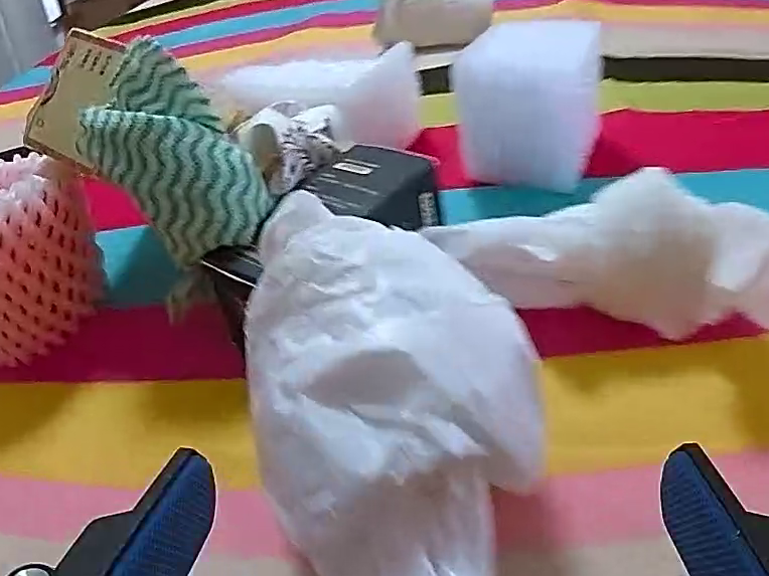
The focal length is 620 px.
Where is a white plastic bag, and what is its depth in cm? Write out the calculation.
Position in the image: (393, 380)
Edge pixels: (276, 507), (531, 486)
Apparent size = √((531 - 276)² + (507 - 486)²) = 256 px
True size ≈ 5.5 cm
Distance = focal length · true size / apparent size = 620 · 5.5 / 256 = 13.3 cm
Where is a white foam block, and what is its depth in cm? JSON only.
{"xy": [526, 84], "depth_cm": 23.9}
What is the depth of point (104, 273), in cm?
24.5
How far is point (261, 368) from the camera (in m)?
0.13
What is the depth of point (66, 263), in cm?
21.7
